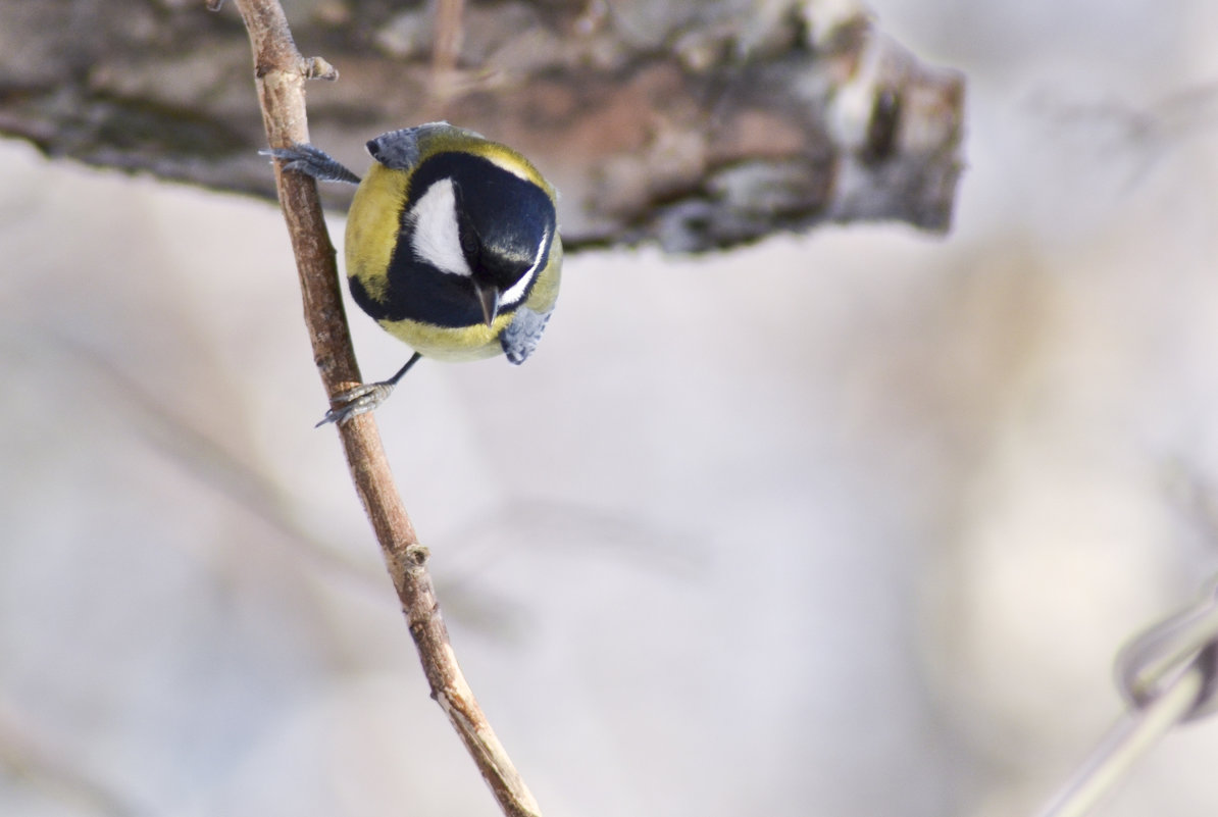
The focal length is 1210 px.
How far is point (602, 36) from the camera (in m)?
0.344
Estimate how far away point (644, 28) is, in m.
0.344
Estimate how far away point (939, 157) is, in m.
0.365
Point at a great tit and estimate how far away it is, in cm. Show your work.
Position in the image: (444, 246)
Opposite edges: (405, 130), (483, 356)
Size in pixels = sqrt((483 - 405)^2 + (356 - 130)^2) = 239 px
Physical size: about 6.0 cm
Distance = focal length * physical size / size in pixels = 1210 * 6.0 / 239 = 30.4 cm
